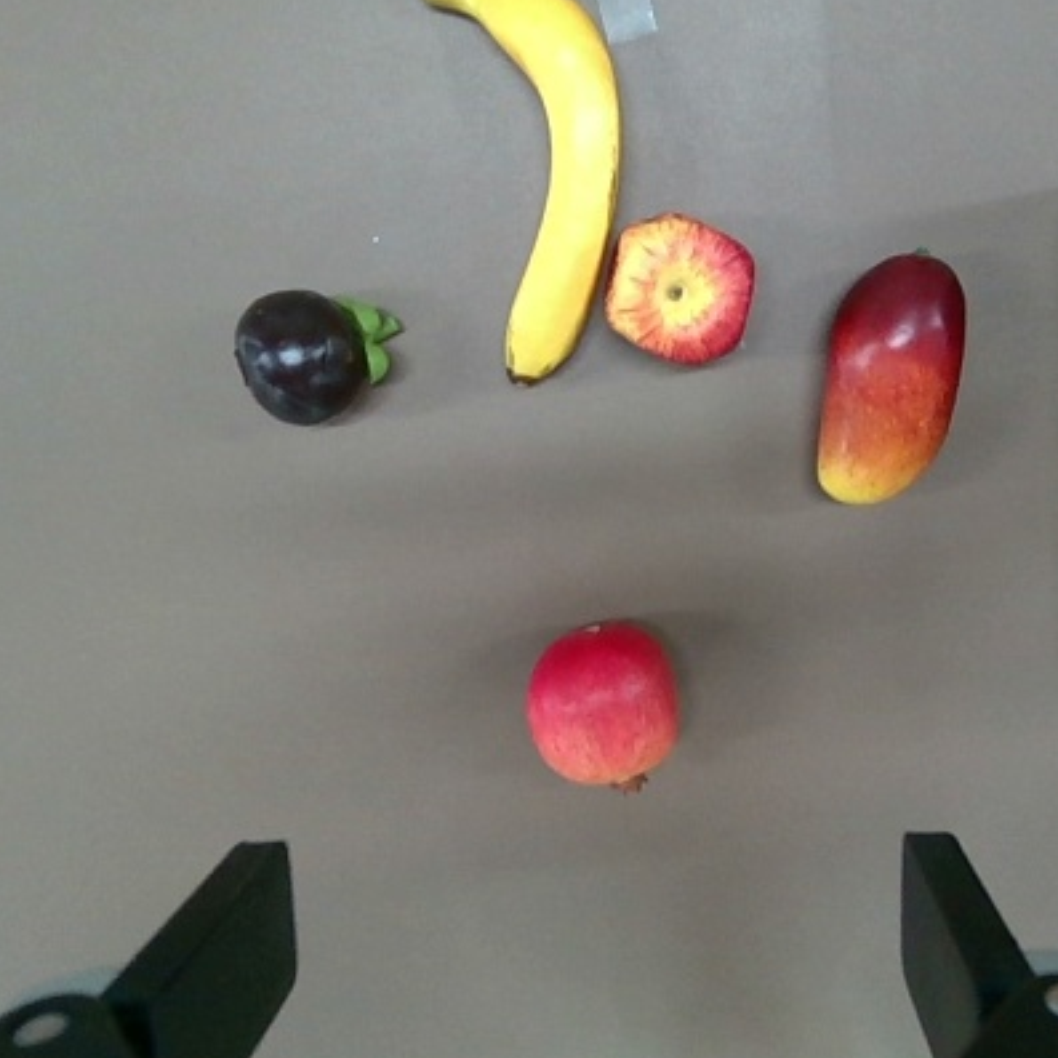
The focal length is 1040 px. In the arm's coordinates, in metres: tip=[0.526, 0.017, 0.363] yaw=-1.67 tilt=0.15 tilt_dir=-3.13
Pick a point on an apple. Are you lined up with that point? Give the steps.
Apple: at (680, 283)
Where the gripper would land: (636, 419)
Gap right in the picture ~ 0.022 m
Gap up in the picture ~ 0.072 m
Picture right, in the arm's axes = (cos(yaw), sin(yaw)) = (cos(-1.67), sin(-1.67)) = (-0.099, -0.995)
Picture up, in the arm's axes = (-sin(yaw), cos(yaw)) = (0.995, -0.099)
Move = gap right * picture right + gap up * picture up = 0.022 * (-0.099, -0.995) + 0.072 * (0.995, -0.099) = (0.069, -0.029) m
Target = tip + move = (0.526, 0.017) + (0.069, -0.029) = (0.595, -0.012) m
Length of the move = sqrt(0.069**2 + (-0.029)**2) = 0.075 m
Lined up (within 0.02 m)? 0.075 >= 0.02, so no
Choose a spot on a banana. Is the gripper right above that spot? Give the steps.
Banana: at (534, 19)
Where the gripper would land: (636, 419)
Gap right in the picture ~ -0.040 m
Gap up in the picture ~ 0.185 m
Picture right, in the arm's axes = (cos(yaw), sin(yaw)) = (cos(-1.67), sin(-1.67)) = (-0.099, -0.995)
Picture up, in the arm's axes = (-sin(yaw), cos(yaw)) = (0.995, -0.099)
Move = gap right * picture right + gap up * picture up = -0.040 * (-0.099, -0.995) + 0.185 * (0.995, -0.099) = (0.188, 0.021) m
Target = tip + move = (0.526, 0.017) + (0.188, 0.021) = (0.714, 0.038) m
Length of the move = sqrt(0.188**2 + 0.021**2) = 0.189 m
Lined up (within 0.02 m)? 0.189 >= 0.02, so no
